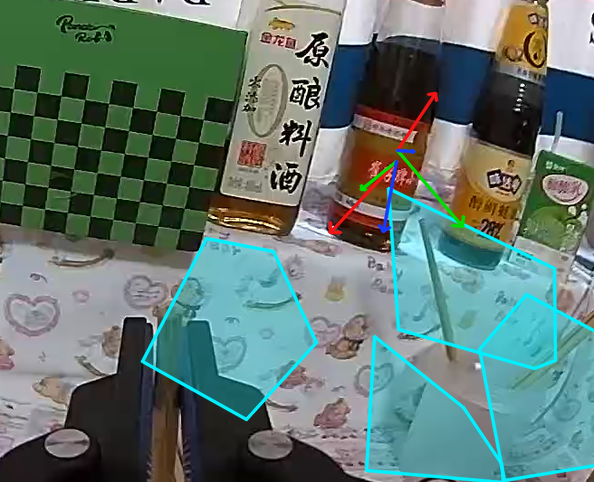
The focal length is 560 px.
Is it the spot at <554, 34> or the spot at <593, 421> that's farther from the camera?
the spot at <593, 421>
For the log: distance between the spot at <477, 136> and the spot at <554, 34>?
14.0 centimetres
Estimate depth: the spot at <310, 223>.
44.3 centimetres
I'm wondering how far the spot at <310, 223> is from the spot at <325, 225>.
1.2 centimetres
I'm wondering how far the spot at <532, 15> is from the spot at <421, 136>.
14.6 centimetres
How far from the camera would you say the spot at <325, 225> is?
44.6 centimetres
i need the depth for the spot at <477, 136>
43.7 centimetres
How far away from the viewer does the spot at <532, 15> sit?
39.8 centimetres
